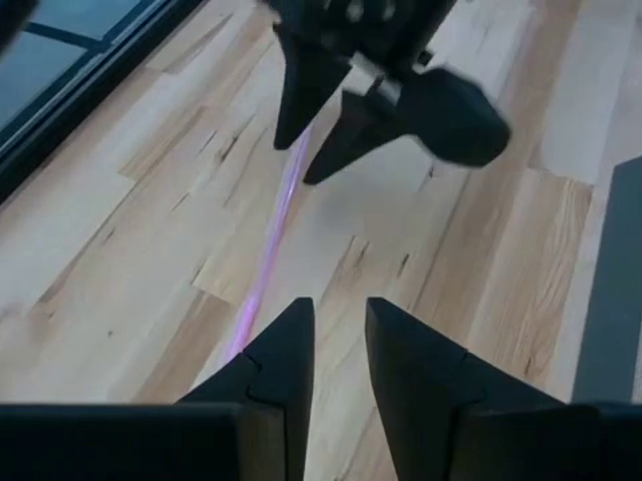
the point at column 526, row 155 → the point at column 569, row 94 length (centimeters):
8
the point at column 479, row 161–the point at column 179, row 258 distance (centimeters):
20
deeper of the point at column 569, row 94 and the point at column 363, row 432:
point at column 569, row 94
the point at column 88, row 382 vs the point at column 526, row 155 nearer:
point at column 88, row 382
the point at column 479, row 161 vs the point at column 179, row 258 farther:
point at column 179, row 258
